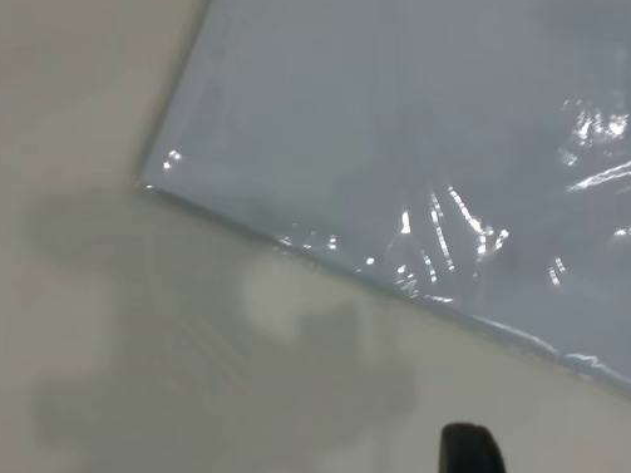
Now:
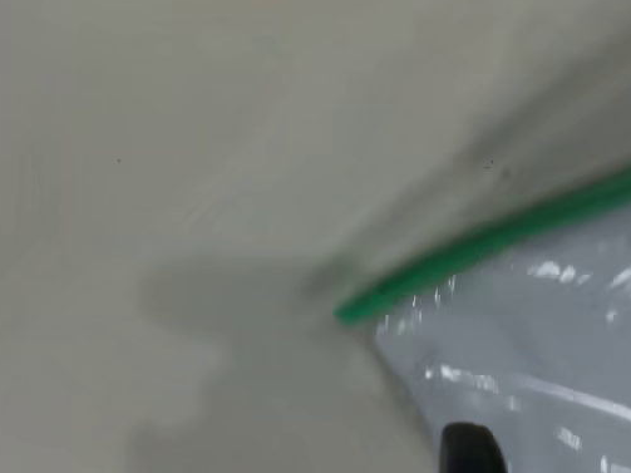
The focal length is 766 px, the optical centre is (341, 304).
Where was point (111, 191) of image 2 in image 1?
[103, 70]
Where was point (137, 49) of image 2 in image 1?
out of view
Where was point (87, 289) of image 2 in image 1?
[48, 158]
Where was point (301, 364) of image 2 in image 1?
[239, 301]
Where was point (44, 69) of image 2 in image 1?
out of view
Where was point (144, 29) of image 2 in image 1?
out of view
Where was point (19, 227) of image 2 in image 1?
out of view
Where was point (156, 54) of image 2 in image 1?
out of view
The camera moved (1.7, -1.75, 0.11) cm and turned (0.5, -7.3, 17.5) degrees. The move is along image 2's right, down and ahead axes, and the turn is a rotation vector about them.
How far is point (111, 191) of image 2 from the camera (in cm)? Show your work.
In image 1: (103, 70)
Lens distortion: small
Without the rotation = (103, 70) rotated by (-0.5, 7.3, -17.5) degrees = (150, 150)
Disparity in y = 150 - 191 = -41 px
Pixels from centre = 150 - 304 = -154 px
Depth = (focal length * move down - pixels from centre * move ahead) / disparity = (766 * (-1.75) - (-154) * 0.11) / (-41) = (-1340.5 - (-16.94)) / (-41) = -1323.56 / (-41) = 32.3 cm
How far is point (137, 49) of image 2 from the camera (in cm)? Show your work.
In image 1: out of view, so can't triangulate
Estimated depth ~ 32.2 cm
